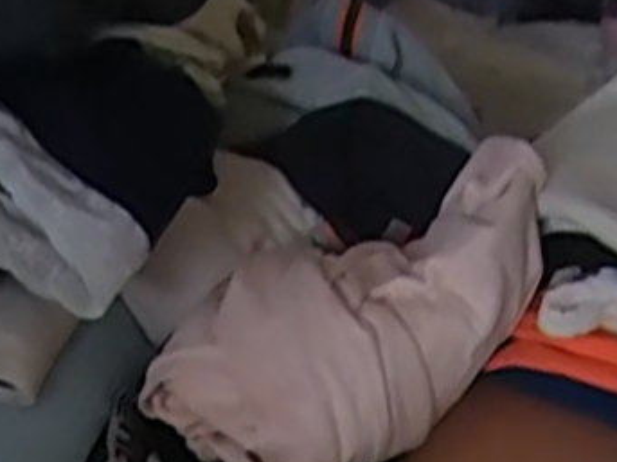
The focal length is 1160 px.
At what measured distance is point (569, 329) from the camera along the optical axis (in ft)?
2.10

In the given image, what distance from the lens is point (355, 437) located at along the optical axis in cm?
54.6

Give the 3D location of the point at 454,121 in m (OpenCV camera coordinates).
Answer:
(0.100, -0.076, 0.793)

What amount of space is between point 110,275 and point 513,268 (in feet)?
0.68

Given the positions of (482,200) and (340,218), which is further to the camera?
(340,218)

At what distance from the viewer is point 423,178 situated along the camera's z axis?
0.77 meters

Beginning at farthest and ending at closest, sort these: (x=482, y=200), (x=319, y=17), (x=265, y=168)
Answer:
(x=319, y=17)
(x=265, y=168)
(x=482, y=200)

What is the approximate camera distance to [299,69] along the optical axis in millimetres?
819

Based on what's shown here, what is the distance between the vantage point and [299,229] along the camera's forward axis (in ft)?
2.51

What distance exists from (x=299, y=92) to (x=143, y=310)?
221 mm

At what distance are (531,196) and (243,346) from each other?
0.18 metres

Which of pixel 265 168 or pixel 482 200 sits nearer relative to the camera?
pixel 482 200

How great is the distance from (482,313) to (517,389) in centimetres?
7.5

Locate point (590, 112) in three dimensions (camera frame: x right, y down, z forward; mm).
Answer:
(190, -80, 769)

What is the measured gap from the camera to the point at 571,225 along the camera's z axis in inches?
25.42

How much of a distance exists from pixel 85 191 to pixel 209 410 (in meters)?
0.13

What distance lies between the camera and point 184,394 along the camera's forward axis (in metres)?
0.58

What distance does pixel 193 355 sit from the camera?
58.2 centimetres

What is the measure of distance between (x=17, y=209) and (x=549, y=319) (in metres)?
0.29

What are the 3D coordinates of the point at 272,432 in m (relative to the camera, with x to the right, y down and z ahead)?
(-0.016, 0.093, 0.542)

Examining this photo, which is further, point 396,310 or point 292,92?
point 292,92

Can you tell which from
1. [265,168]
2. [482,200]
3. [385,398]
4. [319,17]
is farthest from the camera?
[319,17]

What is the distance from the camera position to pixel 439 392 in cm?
59.3
